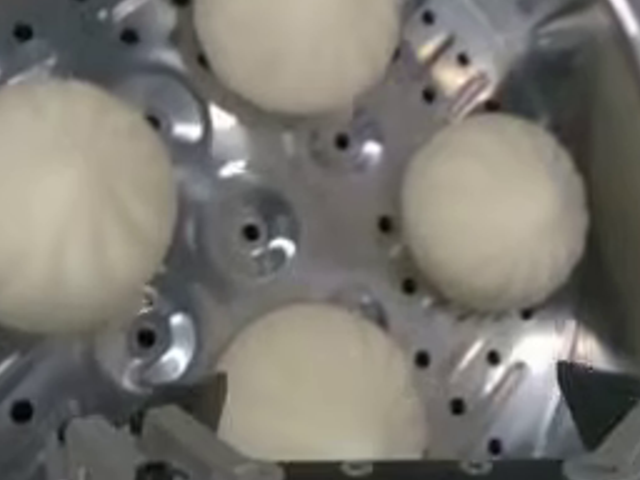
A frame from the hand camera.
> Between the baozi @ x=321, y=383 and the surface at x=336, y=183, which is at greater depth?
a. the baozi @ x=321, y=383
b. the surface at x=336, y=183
b.
